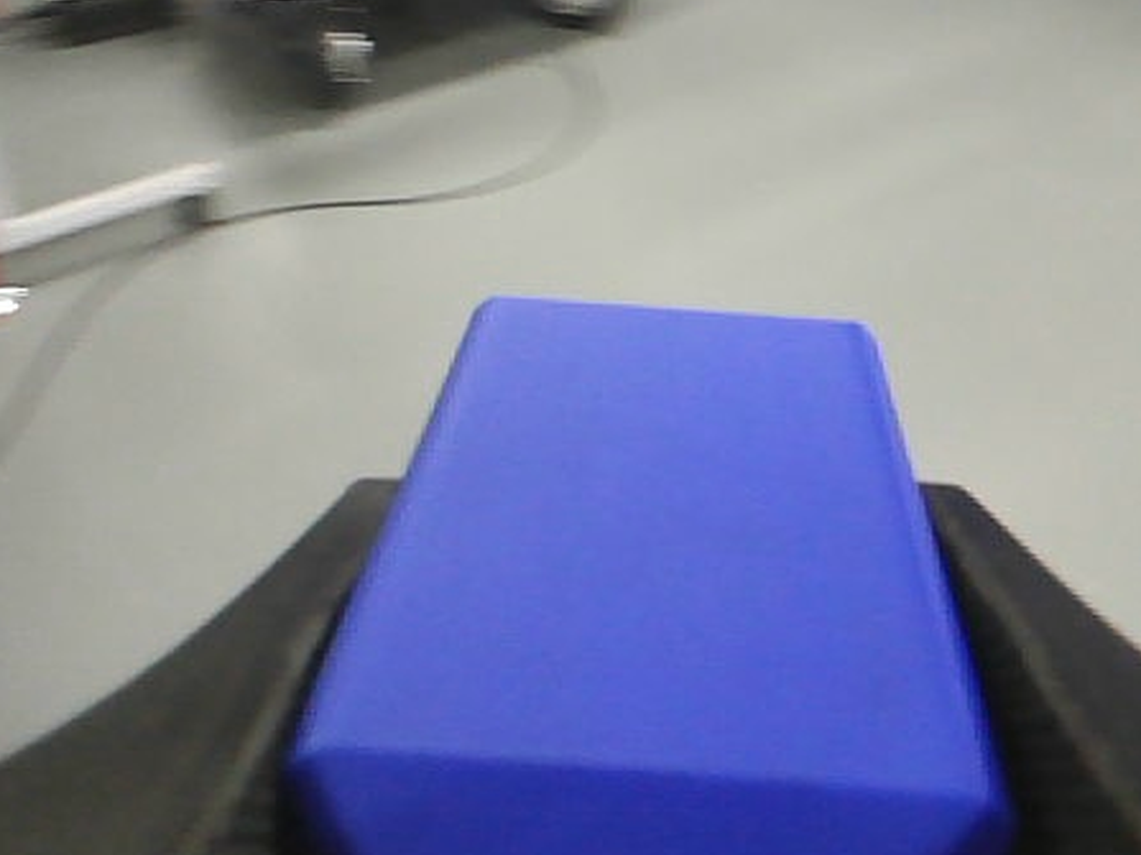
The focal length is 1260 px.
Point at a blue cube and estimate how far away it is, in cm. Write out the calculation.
Pixel: (649, 659)
Edges: (348, 607), (953, 607)
Apparent size = 953 - 348 = 605 px
Physical size ~ 4.5 cm
Depth = focal length * physical size / apparent size = 1260 * 4.5 / 605 = 9.4 cm
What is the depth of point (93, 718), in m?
0.083
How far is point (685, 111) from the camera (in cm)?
213.5
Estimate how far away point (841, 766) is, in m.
0.081
